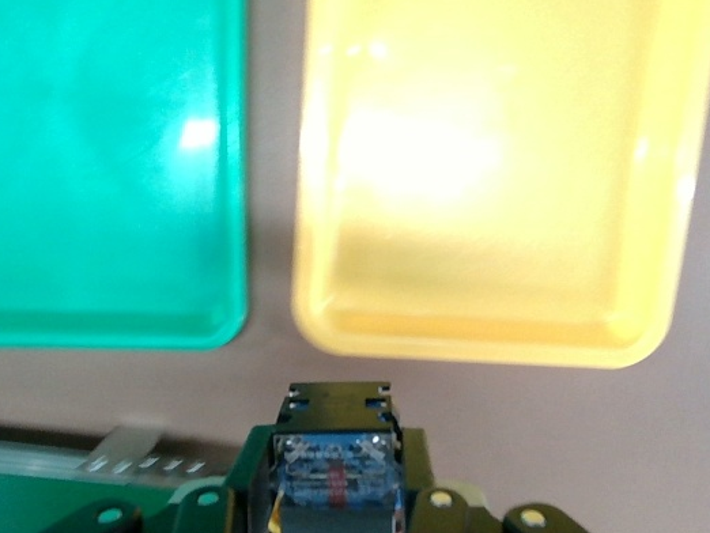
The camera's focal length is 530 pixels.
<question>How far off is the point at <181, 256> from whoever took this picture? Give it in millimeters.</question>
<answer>375 mm</answer>
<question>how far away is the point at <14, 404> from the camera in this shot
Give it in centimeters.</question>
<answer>38.7 cm</answer>
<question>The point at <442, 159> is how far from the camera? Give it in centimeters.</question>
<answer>36.9 cm</answer>
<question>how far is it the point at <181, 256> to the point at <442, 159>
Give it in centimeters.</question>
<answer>19.6 cm</answer>
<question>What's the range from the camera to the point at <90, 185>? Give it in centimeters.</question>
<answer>36.7 cm</answer>
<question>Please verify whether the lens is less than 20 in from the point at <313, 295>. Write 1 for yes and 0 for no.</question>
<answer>1</answer>
